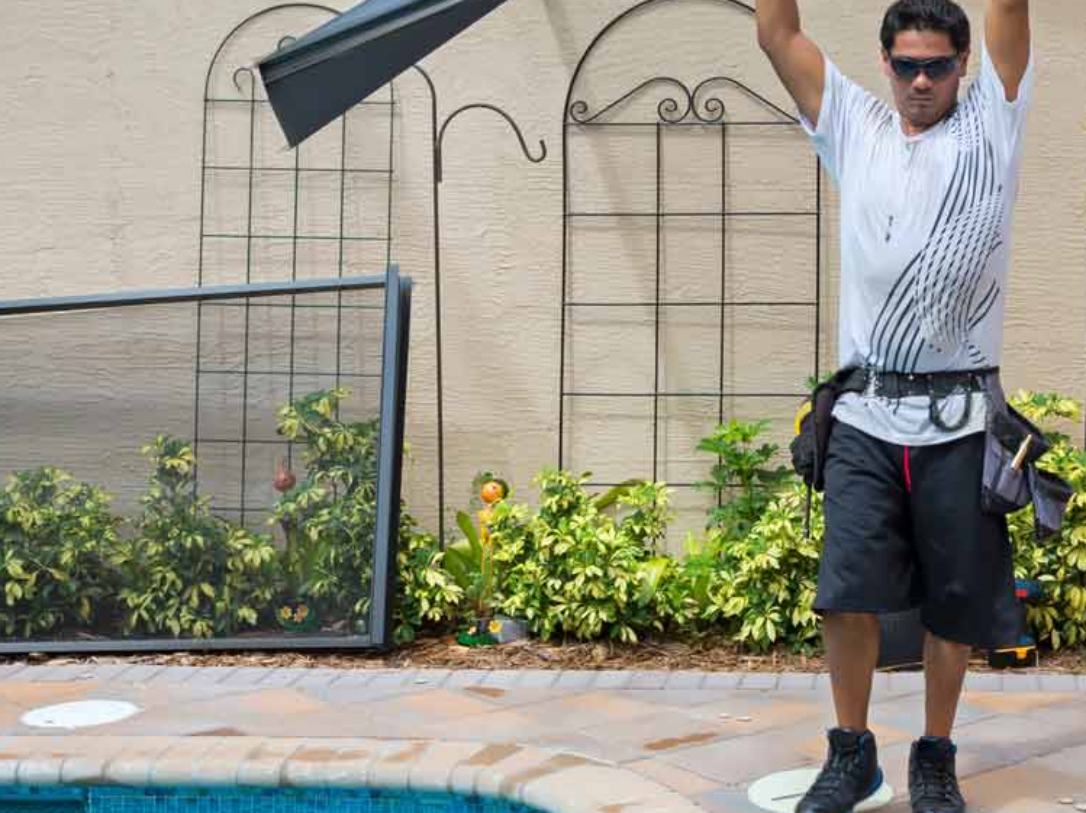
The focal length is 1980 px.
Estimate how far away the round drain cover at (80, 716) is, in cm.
497.3
